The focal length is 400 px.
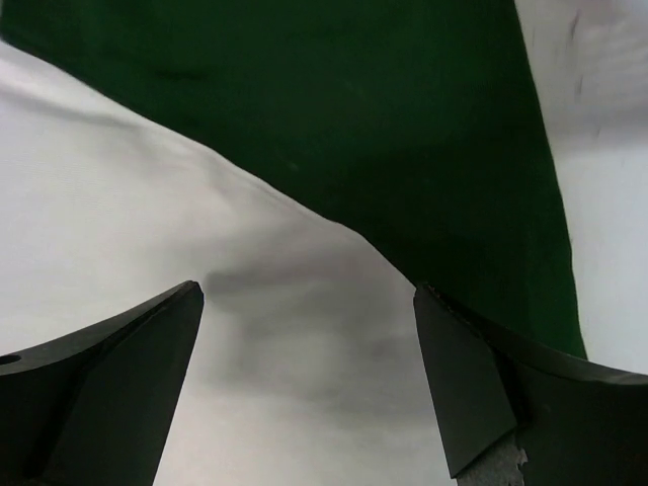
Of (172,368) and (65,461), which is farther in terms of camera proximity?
(172,368)

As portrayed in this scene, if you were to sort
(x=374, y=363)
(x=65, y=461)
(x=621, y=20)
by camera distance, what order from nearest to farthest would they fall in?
1. (x=65, y=461)
2. (x=621, y=20)
3. (x=374, y=363)

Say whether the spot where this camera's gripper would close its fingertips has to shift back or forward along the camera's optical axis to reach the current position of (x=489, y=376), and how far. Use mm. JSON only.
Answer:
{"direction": "back", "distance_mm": 65}

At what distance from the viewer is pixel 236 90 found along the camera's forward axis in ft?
0.545

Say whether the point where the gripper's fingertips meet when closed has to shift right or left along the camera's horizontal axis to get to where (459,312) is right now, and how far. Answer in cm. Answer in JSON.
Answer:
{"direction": "right", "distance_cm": 4.4}

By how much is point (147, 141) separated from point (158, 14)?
52 millimetres

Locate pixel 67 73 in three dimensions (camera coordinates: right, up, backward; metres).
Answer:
(-0.113, 0.077, -0.172)

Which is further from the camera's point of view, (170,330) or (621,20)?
(621,20)

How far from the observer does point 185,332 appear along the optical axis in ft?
0.442

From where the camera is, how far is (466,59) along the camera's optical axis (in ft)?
0.522

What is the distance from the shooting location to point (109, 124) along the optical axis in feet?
0.582

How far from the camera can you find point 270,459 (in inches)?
8.82

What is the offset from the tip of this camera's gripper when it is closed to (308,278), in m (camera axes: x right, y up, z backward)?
(-0.001, 0.002, -0.043)

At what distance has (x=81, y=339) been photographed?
0.089 metres

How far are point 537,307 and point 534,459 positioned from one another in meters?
0.138

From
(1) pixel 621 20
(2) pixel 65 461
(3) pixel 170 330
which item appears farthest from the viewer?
(1) pixel 621 20

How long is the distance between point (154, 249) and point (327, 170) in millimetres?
93

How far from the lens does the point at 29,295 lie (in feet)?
0.666

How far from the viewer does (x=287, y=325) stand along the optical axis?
20.0cm

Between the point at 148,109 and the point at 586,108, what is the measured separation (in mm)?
187

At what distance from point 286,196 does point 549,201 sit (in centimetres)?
11.8

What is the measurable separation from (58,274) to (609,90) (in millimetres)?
267

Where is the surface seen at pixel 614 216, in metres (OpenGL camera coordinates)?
(0.130, 0.015, -0.176)

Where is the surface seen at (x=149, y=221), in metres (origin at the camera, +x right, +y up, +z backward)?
(-0.084, 0.013, -0.189)

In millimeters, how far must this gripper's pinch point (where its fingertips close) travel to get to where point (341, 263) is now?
44

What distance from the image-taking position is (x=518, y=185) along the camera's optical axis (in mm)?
173
